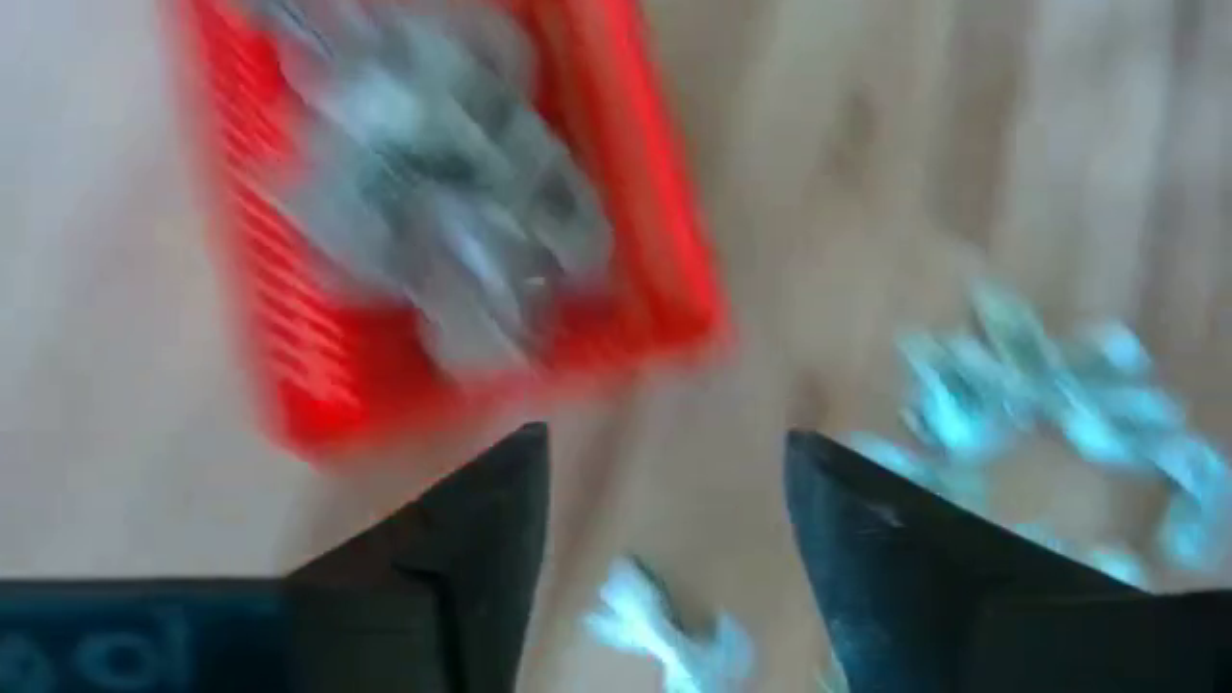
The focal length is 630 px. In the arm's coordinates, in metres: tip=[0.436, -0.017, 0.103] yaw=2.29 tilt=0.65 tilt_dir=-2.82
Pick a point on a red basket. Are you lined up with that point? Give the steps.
Red basket: pixel (349, 376)
Spot straight below the gripper: (565, 482)
Offset right in the picture: about -0.067 m
Offset up in the picture: about 0.028 m
Picture right, in the arm's axes = (cos(yaw), sin(yaw)) = (cos(2.29), sin(2.29)) = (-0.659, 0.752)
Picture up, in the arm's axes = (-sin(yaw), cos(yaw)) = (-0.752, -0.659)
Move = offset right * picture right + offset up * picture up = -0.067 * (-0.659, 0.752) + 0.028 * (-0.752, -0.659) = (0.023, -0.069) m
New position = tip + move = (0.436, -0.017) + (0.023, -0.069) = (0.459, -0.086) m
Length of the move = sqrt(0.023^2 + (-0.069)^2) = 0.073 m
Lined up (within 0.02 m)? 0.073 >= 0.02, so no
